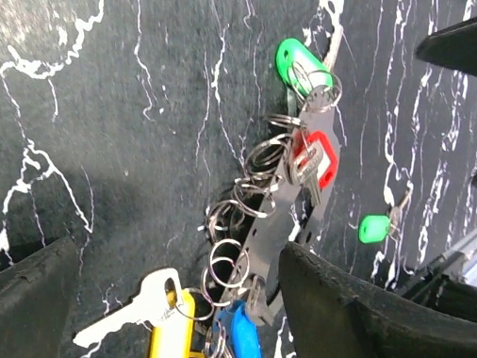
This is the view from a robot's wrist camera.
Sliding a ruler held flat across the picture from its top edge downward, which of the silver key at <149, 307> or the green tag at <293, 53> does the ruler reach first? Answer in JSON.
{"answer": "the green tag"}
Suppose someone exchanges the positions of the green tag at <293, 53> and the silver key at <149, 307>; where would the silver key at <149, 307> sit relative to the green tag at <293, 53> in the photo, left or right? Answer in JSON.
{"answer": "right"}
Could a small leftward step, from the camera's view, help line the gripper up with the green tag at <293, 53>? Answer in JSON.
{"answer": "no"}
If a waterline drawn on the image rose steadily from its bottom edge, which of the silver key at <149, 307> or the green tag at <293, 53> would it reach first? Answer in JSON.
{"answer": "the silver key"}
